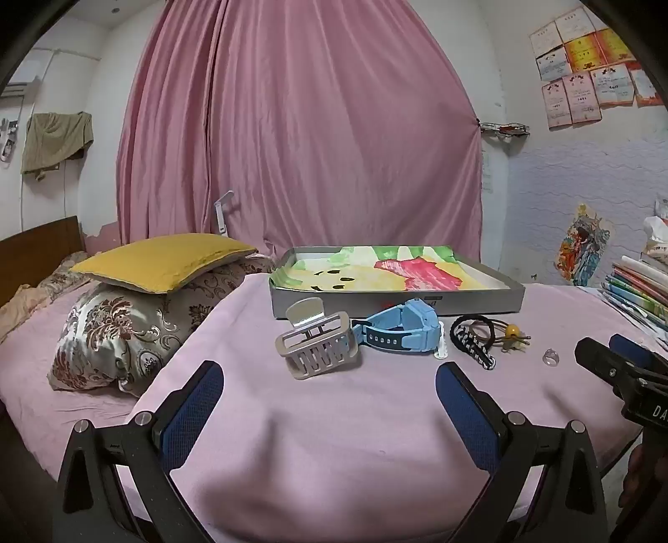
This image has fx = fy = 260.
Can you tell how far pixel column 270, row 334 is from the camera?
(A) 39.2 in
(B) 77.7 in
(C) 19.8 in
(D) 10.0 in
D
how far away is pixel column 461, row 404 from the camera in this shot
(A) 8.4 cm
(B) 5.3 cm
A
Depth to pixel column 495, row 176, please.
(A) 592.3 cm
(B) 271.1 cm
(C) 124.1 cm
C
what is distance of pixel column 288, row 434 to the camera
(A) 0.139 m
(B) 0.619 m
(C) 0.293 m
A
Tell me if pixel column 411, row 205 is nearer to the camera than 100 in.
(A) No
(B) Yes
B
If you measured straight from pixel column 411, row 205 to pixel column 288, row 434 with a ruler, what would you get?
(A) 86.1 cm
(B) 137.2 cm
B
